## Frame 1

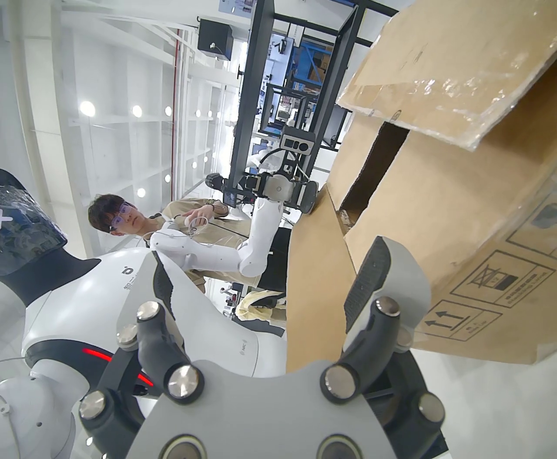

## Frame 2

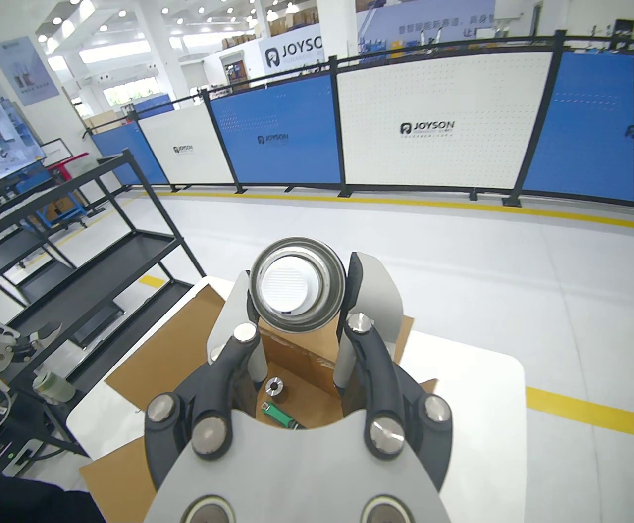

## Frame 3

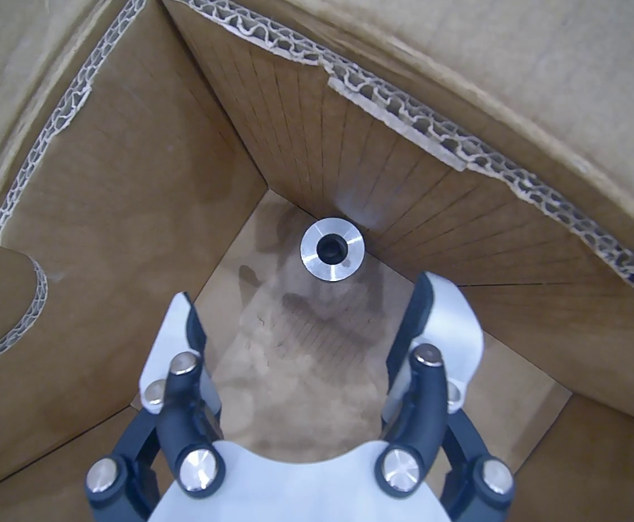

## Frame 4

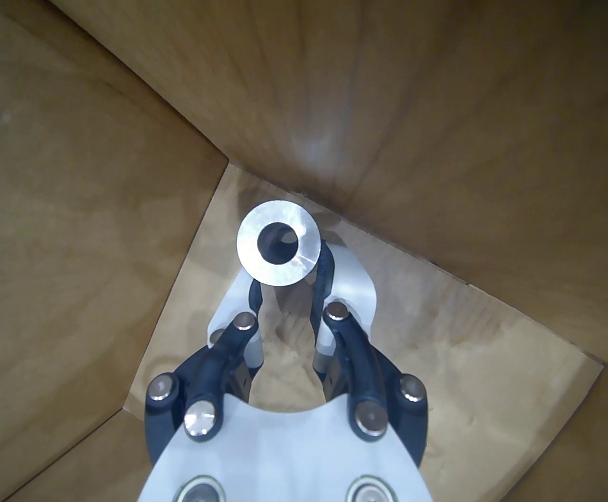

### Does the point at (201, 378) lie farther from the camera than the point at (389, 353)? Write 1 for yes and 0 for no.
0

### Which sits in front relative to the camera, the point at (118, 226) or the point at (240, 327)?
The point at (240, 327), by the look of it.

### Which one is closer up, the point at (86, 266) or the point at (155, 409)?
Closer: the point at (155, 409)

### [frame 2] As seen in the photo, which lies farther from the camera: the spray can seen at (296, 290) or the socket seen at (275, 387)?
The socket is the more distant one.

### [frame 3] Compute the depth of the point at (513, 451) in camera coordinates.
That's 19.2 centimeters.

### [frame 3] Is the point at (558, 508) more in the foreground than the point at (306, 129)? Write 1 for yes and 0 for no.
0

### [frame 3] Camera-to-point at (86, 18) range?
About 6.8 centimeters.

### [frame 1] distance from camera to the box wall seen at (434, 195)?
12.8 centimeters, roughly.

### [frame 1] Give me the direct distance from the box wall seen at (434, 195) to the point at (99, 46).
498.5 centimeters

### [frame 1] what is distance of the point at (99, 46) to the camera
Roughly 297.1 centimeters from the viewpoint.

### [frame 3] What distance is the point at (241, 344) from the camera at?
Approximately 21.8 centimeters.

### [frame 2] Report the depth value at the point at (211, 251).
I'd estimate 221.3 centimeters.

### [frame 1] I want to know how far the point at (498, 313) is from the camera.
Depth: 11.9 centimeters.

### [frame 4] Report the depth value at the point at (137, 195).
Estimated at 10.6 centimeters.

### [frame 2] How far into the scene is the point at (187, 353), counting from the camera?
Around 43.6 centimeters.

